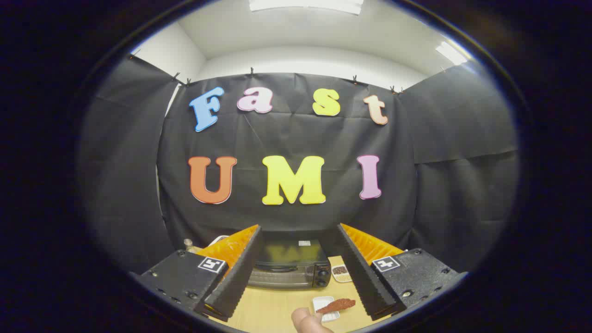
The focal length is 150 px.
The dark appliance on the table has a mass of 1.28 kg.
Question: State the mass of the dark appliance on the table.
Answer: 1.28 kg

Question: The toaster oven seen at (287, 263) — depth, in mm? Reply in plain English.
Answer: 397 millimetres from the camera.

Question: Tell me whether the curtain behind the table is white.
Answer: No, the curtain is black.

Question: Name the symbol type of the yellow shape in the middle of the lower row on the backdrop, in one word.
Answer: Letter

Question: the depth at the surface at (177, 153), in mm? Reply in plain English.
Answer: The camera is 712 millimetres from the surface at (177, 153).

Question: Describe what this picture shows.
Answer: A fisheye view past two gripper jaws shows a wooden table with a dark appliance and a few small items, in front of a black curtain with colorful letters spelling "Fast UMI".

